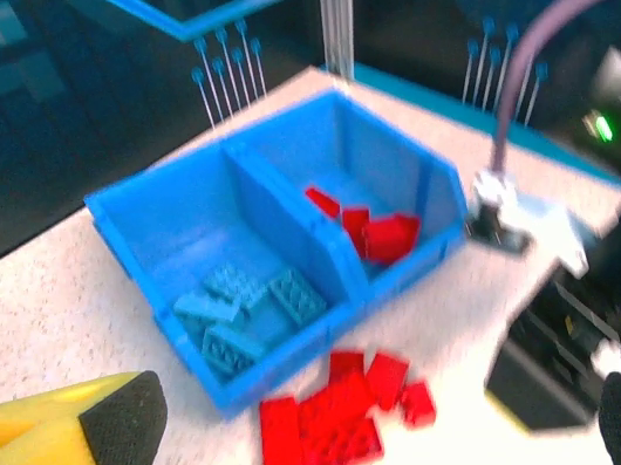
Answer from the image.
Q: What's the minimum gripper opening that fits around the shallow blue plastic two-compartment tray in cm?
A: Roughly 29.9 cm.
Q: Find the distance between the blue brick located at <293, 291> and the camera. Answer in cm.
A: Roughly 46.7 cm.
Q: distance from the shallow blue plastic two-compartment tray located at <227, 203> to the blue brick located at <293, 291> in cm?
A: Roughly 14.7 cm.
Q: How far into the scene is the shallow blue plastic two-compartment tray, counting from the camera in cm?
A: Roughly 53.6 cm.
